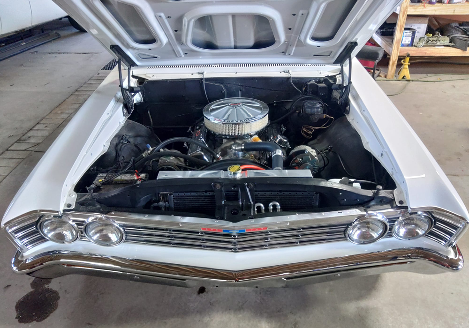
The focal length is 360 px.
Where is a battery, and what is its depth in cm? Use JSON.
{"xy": [120, 178], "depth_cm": 172.3}
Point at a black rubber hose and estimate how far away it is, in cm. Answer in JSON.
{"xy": [172, 155], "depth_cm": 181.5}
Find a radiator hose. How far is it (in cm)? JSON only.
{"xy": [265, 148], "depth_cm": 181.7}
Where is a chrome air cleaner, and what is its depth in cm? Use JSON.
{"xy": [236, 116], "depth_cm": 196.7}
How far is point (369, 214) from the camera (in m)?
1.475
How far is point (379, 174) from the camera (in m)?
1.804
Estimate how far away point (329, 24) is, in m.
1.908
